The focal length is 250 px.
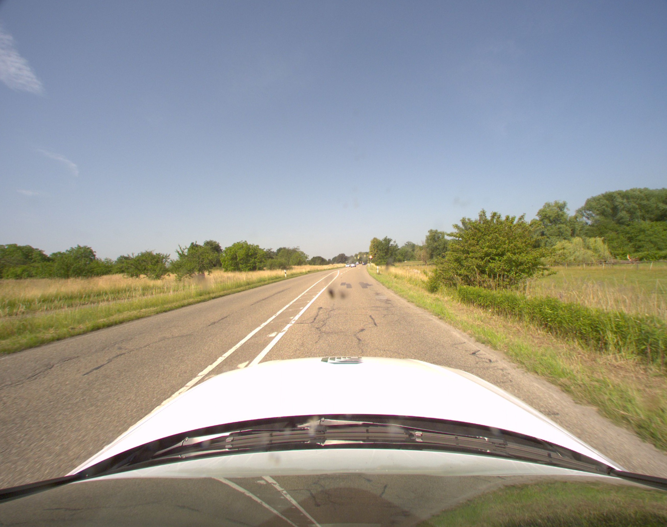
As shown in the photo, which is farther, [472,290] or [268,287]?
[268,287]

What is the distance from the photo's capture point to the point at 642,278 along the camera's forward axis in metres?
25.6

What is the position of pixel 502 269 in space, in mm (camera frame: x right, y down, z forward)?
(6163, 281, 9344)

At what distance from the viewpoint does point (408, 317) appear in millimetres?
6990

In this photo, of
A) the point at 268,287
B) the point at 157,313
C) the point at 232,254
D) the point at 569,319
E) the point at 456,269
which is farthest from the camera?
the point at 232,254

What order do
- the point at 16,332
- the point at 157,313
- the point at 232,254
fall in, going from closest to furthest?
the point at 16,332
the point at 157,313
the point at 232,254

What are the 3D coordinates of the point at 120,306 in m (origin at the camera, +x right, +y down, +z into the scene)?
(-8.72, 1.75, 10.02)

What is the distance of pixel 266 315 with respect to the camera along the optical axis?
24.6 feet

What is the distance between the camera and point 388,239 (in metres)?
47.7

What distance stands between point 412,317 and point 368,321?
1331 millimetres

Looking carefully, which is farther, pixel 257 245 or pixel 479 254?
pixel 257 245

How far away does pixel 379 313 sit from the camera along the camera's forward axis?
24.8 feet

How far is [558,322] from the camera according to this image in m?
5.19

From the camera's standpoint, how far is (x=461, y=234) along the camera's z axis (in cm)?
1019

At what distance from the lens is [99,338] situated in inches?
215

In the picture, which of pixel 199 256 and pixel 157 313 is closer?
pixel 157 313

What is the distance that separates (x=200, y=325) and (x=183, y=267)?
80.1 feet

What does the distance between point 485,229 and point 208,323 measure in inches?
425

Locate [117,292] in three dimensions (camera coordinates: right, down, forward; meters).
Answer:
(-14.08, 1.89, 15.93)

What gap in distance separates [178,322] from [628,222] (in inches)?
4630

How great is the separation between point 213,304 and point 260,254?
1860 inches

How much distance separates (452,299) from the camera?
10.2 metres

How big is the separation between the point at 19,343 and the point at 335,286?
13175mm
